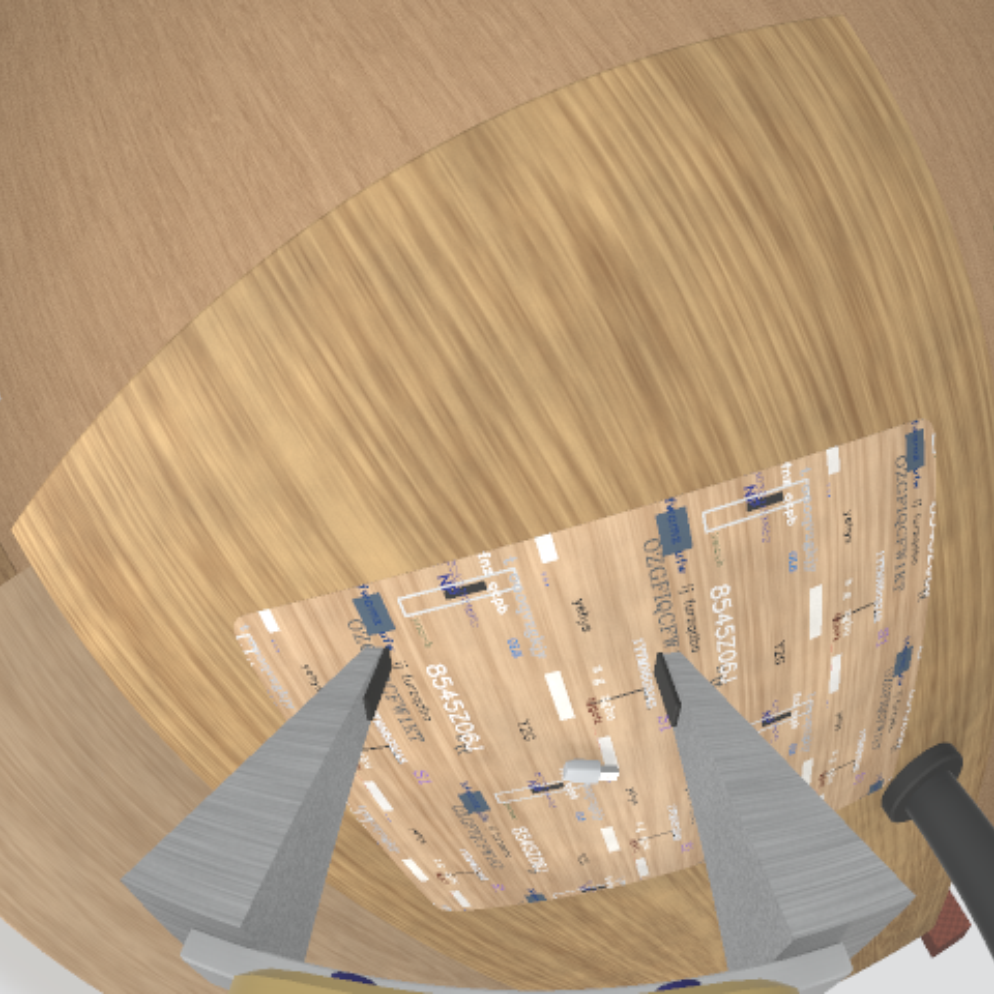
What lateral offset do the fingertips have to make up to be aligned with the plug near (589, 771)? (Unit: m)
right by 0.038
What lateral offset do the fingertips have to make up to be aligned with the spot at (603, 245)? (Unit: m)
right by 0.033
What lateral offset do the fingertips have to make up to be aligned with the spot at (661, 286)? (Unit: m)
right by 0.059
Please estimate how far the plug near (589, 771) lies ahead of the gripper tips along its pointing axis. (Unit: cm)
10.7
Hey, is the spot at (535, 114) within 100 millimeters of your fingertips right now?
No.
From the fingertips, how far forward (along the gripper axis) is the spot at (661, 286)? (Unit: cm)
12.2
